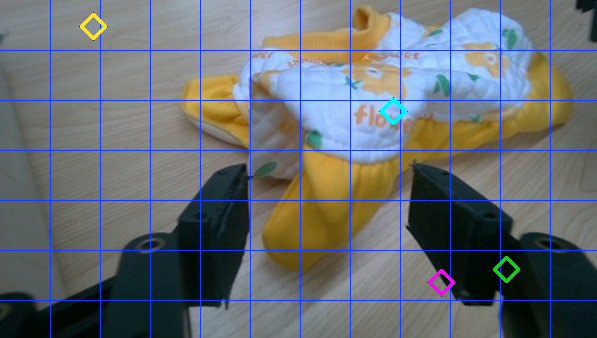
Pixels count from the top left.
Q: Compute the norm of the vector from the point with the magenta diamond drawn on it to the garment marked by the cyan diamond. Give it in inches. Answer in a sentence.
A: The straight-line distance between the point with the magenta diamond drawn on it and the garment marked by the cyan diamond is 4 in.
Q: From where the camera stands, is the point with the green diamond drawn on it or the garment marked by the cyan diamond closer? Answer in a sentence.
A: Checking the point with the green diamond drawn on it against the garment marked by the cyan diamond, the one with less depth is the point with the green diamond drawn on it.
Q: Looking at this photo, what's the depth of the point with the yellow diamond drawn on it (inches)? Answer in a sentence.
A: The range from the camera to the point with the yellow diamond drawn on it is 10 in.
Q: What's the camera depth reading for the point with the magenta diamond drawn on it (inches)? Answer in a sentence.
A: From the viewpoint of this photo, the point with the magenta diamond drawn on it is 6 in away.
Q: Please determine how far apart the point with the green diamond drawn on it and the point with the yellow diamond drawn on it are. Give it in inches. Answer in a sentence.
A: In the real scene, the point with the green diamond drawn on it and the point with the yellow diamond drawn on it are separated by 12 in, point to point.
